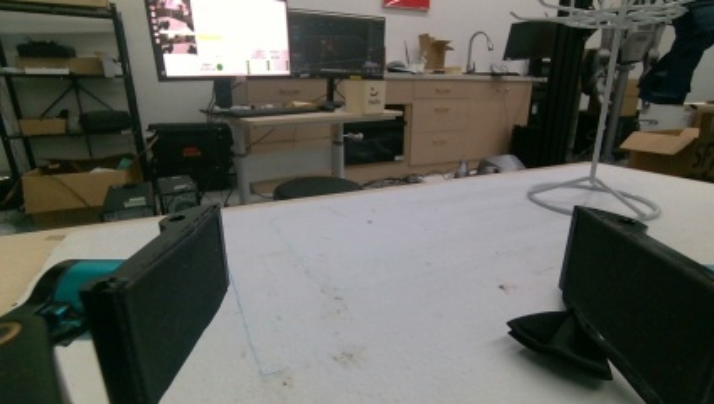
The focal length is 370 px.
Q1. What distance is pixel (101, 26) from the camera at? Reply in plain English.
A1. Looking through the camera, pixel (101, 26) is about 7.9 ft away.

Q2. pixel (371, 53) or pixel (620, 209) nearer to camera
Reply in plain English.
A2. Looking at pixel (371, 53) and pixel (620, 209), the camera sits closer to pixel (620, 209).

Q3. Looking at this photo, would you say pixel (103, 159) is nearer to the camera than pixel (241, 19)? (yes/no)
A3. No.

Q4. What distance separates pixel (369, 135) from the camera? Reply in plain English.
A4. Seen from the camera, pixel (369, 135) lies at a depth of 9.0 ft.

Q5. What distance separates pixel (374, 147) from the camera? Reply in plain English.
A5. The depth at pixel (374, 147) is 9.1 ft.

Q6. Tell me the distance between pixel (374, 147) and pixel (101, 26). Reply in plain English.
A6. The 3D distance between pixel (374, 147) and pixel (101, 26) comes to 6.6 ft.

